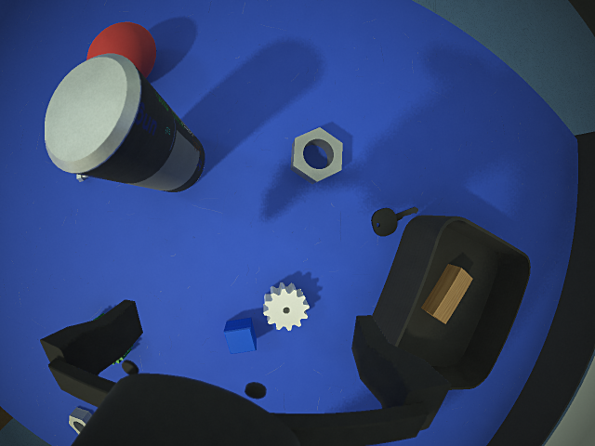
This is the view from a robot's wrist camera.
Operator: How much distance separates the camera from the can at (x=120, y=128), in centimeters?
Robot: Somewhere near 7.5 centimeters.
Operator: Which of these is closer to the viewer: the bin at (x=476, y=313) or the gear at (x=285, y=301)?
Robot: The gear is closer to the camera.
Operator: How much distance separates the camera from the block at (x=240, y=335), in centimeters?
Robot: Depth: 19.5 centimeters.
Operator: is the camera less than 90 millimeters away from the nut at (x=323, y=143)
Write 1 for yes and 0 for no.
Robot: 0
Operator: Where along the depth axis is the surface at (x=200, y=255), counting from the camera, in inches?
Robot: I'd say 8.2 inches.
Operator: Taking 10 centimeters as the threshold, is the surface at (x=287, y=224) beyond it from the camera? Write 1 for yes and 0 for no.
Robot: 1
